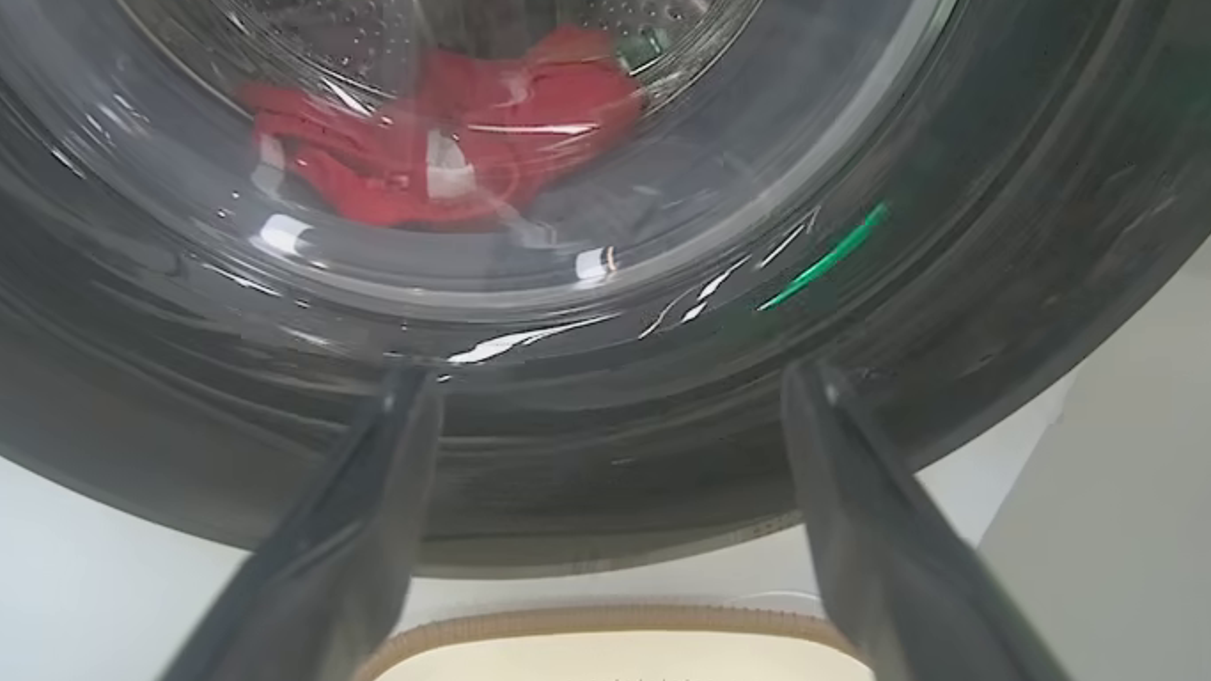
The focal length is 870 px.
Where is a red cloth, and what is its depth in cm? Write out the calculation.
Location: (543, 110)
Edges: (289, 167), (641, 101)
Apparent size = √((641 − 289)² + (167 − 101)²) = 358 px
Actual size ≈ 14.6 cm
Distance from the camera = focal length × actual size / apparent size = 870 × 14.6 / 358 = 35.5 cm
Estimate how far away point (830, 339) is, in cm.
31.5
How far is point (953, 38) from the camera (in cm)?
28.0
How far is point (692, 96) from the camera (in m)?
0.354
